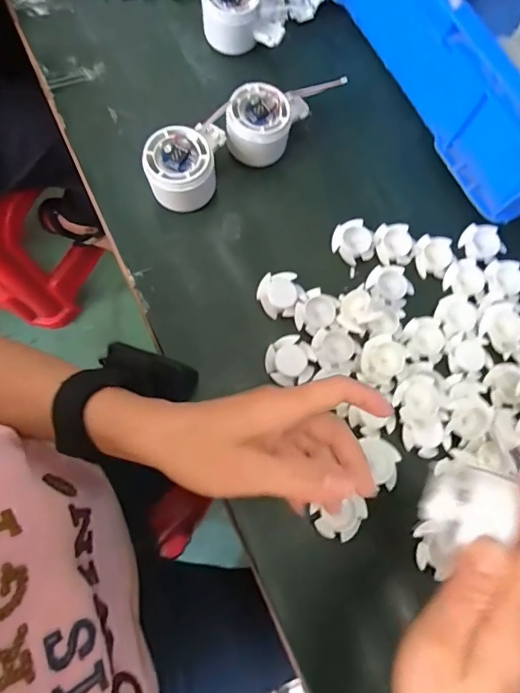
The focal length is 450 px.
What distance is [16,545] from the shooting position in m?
0.227

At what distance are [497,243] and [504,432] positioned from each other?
0.580ft

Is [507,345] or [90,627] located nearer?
[90,627]

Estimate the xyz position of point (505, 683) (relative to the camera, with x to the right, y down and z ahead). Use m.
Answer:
(0.112, 0.151, 0.220)

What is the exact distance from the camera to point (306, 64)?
1.484 feet

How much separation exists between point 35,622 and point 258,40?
0.498 m

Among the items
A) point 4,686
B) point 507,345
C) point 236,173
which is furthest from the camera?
point 236,173

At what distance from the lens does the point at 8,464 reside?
10.18 inches

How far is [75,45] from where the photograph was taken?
0.443 metres

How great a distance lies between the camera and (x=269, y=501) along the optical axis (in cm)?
36.9

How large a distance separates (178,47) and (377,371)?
0.379 m

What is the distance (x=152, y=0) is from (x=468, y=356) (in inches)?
19.20

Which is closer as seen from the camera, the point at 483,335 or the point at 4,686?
the point at 4,686

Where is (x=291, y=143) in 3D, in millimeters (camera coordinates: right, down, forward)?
(32, -206, 432)

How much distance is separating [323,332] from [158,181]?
0.610 ft

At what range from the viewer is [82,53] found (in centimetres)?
44.5

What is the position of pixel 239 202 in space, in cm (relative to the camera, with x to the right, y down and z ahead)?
(-1.9, -13.9, 41.7)

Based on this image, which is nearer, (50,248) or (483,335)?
(483,335)

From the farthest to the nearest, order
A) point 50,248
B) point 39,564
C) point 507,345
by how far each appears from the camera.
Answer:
point 50,248 > point 507,345 > point 39,564

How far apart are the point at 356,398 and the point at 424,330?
0.504 ft

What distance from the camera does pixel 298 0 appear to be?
0.453 metres

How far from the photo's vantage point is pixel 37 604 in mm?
232

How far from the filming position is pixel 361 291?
0.391 metres
